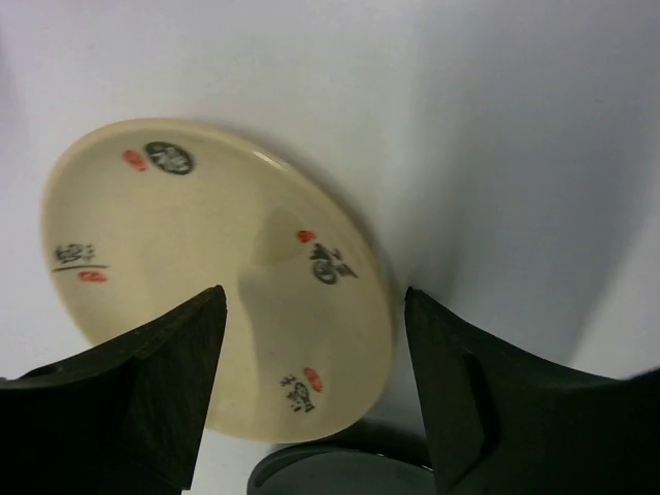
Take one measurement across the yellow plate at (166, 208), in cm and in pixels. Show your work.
Actual size: about 15.2 cm
Opposite edges: (59, 160), (381, 390)
Size in the image = sqrt((381 - 59)^2 + (390 - 160)^2) = 396 px
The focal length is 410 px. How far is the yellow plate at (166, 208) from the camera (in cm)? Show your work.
Depth = focal length * actual size / size in the image = 410 * 15.2 / 396 = 15.7 cm
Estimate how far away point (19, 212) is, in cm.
19.1
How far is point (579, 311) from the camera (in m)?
0.133
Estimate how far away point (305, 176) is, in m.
0.134
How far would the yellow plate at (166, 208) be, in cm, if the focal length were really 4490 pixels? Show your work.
Depth = focal length * actual size / size in the image = 4490 * 15.2 / 396 = 172.3 cm
